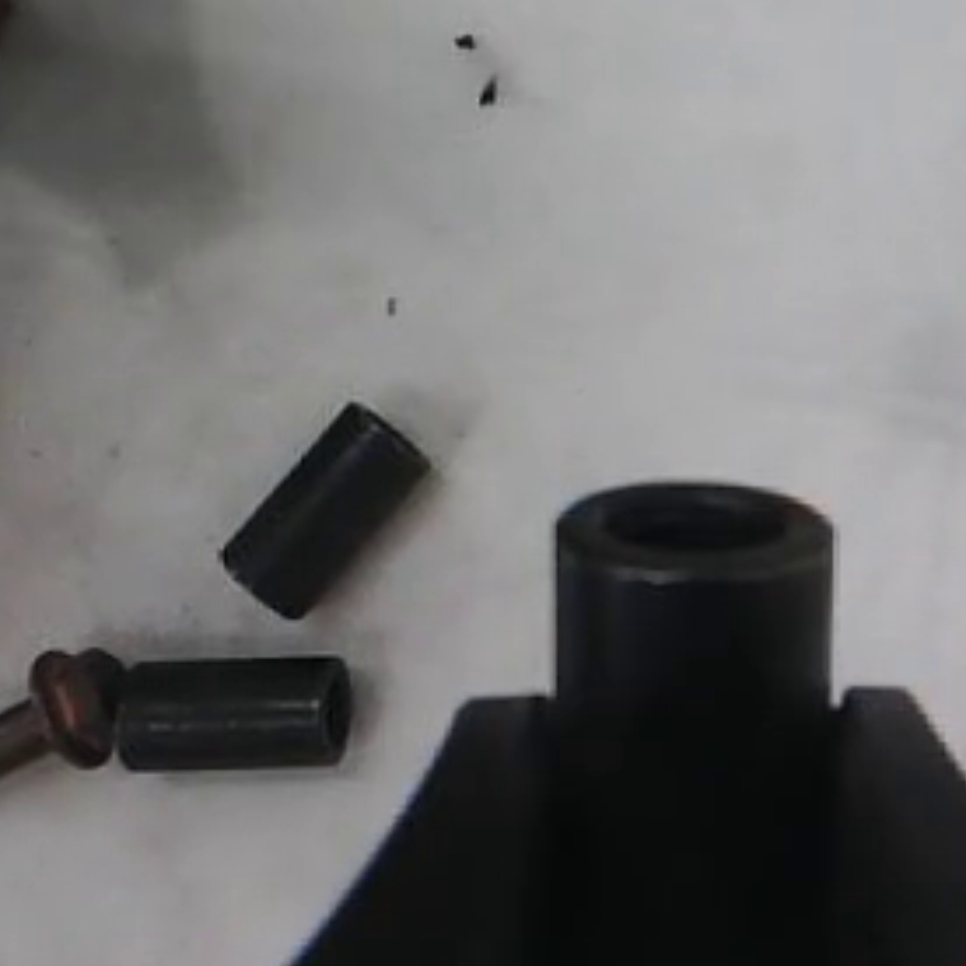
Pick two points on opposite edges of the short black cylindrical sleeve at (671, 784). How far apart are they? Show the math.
Actual size ≈ 1.7 cm
Edge pixels: (553, 782), (826, 788)
Size in the image = √((826 − 553)² + (788 − 782)²) = 273 px
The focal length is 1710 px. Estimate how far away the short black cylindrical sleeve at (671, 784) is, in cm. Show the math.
Depth = focal length × actual size / size in the image = 1710 × 1.7 / 273 = 10.6 cm
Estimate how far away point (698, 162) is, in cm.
30.3
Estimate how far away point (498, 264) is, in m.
0.303
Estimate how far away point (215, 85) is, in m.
0.311
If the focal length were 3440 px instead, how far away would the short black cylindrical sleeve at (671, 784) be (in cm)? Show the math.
Depth = focal length × actual size / size in the image = 3440 × 1.7 / 273 = 21.4 cm
